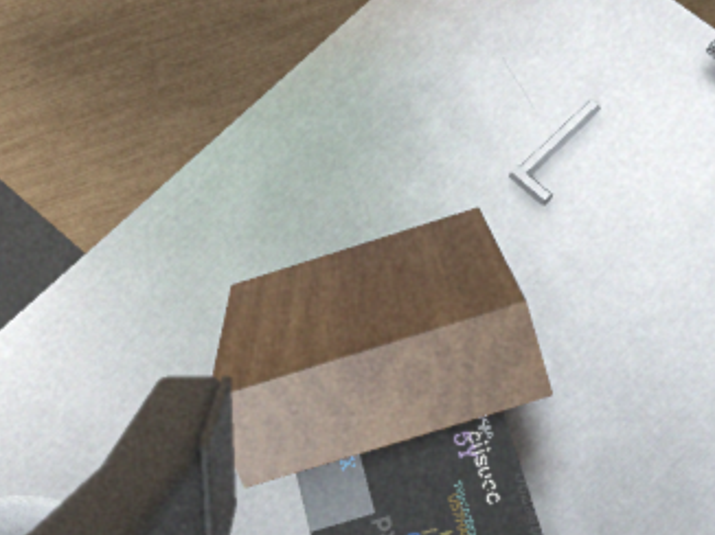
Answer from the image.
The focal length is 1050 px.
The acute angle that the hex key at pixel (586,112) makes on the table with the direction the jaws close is 42°.
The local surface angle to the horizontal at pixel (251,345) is 47°.
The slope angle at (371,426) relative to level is 43°.
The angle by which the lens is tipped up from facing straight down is 23°.
